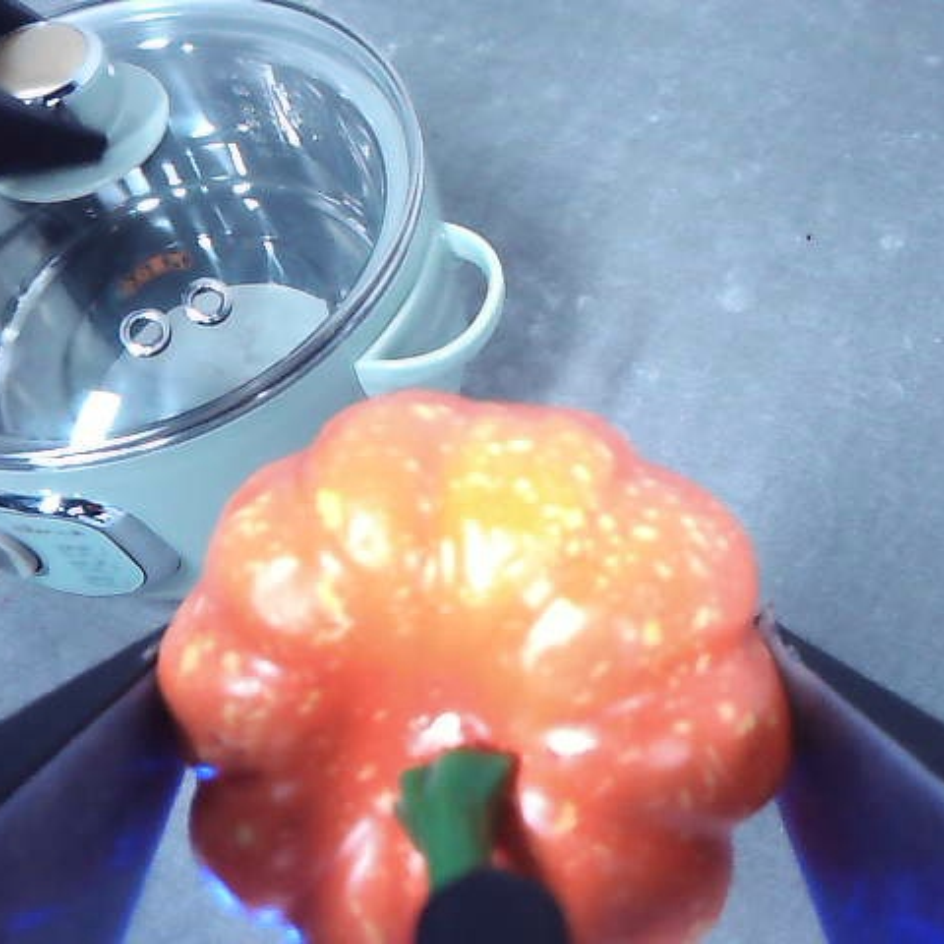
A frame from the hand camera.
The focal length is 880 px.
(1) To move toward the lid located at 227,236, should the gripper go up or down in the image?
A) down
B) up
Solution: B)
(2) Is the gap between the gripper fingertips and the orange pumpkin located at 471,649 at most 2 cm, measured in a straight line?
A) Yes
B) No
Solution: B)
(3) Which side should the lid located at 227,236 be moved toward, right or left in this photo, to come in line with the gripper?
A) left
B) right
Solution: B)
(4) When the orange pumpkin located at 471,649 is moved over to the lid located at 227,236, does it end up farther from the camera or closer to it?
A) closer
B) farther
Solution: B)
